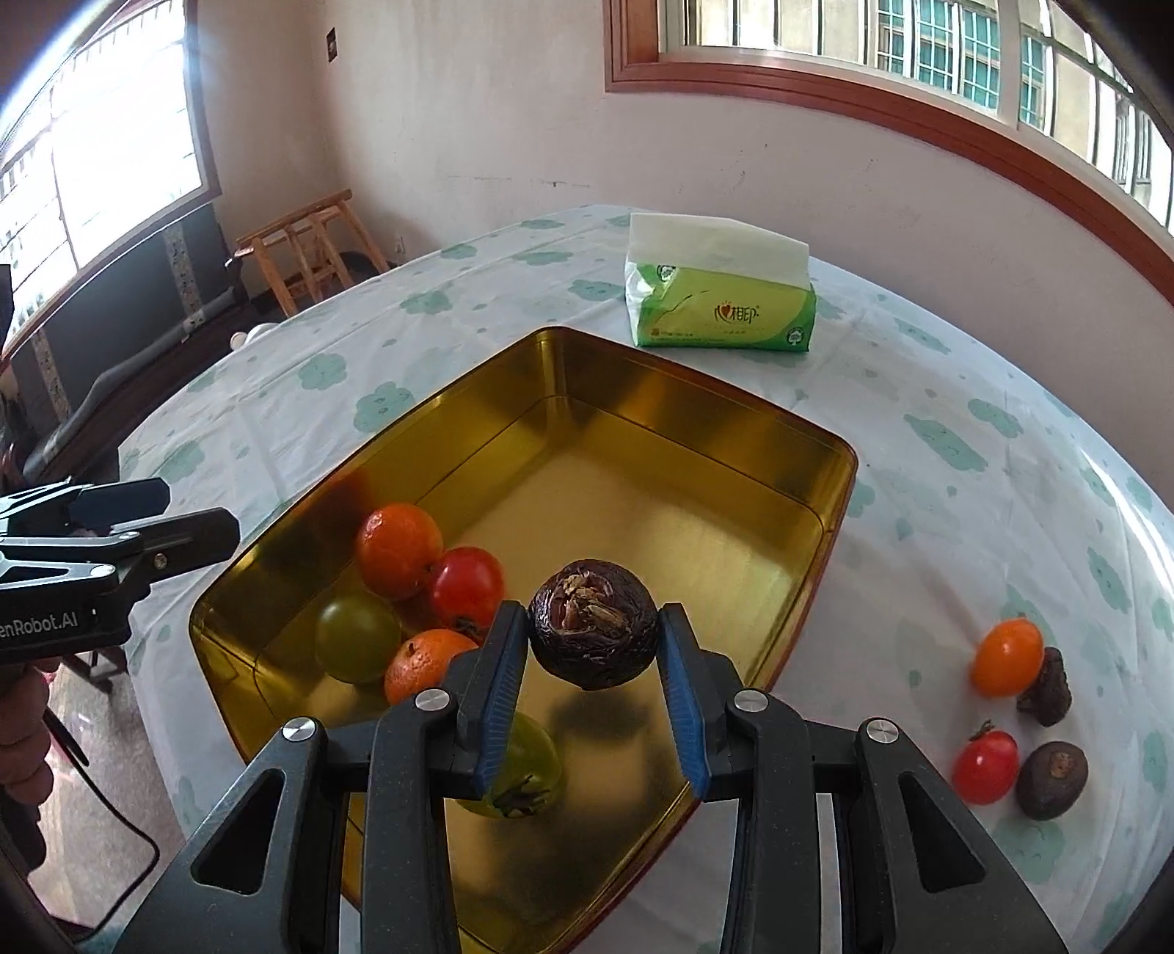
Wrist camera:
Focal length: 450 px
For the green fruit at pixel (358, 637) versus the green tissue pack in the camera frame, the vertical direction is down.
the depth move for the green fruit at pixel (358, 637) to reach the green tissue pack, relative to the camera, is farther
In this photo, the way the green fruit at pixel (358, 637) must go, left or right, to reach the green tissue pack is right.
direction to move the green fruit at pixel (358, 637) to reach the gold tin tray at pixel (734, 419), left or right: right
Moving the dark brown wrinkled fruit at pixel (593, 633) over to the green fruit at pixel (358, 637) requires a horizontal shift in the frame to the left.
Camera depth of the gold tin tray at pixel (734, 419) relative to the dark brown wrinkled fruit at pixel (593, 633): farther.
